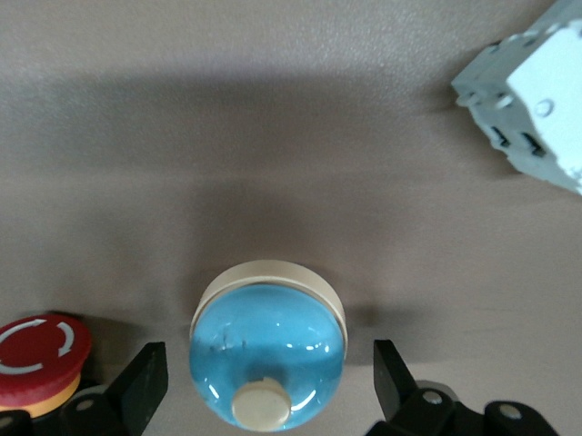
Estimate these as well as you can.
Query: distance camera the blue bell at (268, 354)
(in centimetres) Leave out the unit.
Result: 11.7
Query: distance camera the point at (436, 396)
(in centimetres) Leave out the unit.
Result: 10.3
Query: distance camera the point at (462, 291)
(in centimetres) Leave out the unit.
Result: 14.4
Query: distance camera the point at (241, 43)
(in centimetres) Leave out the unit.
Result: 11.3
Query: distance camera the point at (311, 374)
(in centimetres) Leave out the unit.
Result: 12.0
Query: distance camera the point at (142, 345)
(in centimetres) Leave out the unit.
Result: 15.7
